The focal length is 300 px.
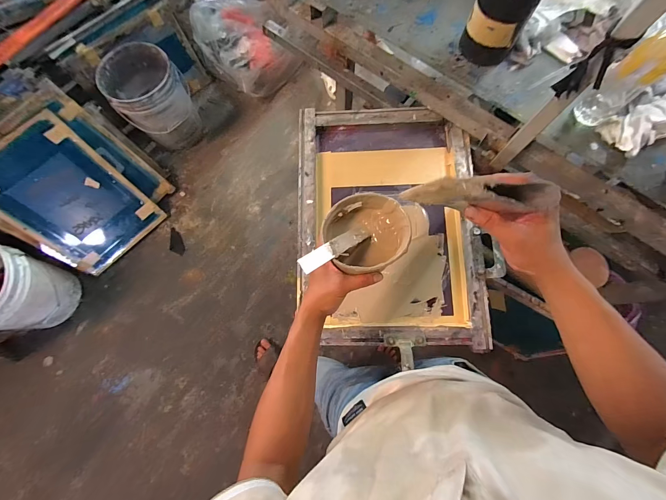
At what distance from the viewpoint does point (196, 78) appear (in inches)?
65.77

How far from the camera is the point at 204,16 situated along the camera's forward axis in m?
1.562

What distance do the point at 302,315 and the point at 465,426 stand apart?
0.785 ft

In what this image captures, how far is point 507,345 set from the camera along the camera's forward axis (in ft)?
4.362

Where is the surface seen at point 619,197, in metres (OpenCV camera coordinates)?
(0.578, -0.106, 0.603)

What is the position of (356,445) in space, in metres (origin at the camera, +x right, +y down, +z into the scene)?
(0.026, 0.217, 0.333)

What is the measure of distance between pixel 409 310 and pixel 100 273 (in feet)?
4.792

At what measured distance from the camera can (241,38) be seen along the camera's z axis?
1555mm

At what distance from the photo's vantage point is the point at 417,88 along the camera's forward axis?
27.59 inches

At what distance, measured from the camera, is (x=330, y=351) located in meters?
1.317

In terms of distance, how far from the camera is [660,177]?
0.563 metres

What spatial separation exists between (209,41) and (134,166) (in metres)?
0.782

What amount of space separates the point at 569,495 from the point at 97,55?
198.4cm

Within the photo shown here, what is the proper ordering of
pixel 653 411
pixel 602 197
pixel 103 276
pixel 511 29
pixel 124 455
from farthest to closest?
pixel 103 276 → pixel 124 455 → pixel 602 197 → pixel 511 29 → pixel 653 411

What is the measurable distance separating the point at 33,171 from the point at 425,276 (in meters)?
1.506

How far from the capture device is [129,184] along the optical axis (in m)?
1.376

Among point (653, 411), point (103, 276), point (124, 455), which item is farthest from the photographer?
point (103, 276)

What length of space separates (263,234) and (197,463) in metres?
0.980

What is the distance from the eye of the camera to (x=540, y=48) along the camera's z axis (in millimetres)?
626

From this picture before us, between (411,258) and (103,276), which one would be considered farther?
(103,276)

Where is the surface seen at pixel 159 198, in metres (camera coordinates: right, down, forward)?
(-0.860, -0.255, 1.487)

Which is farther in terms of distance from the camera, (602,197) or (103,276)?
(103,276)

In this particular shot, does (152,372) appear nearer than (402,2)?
No
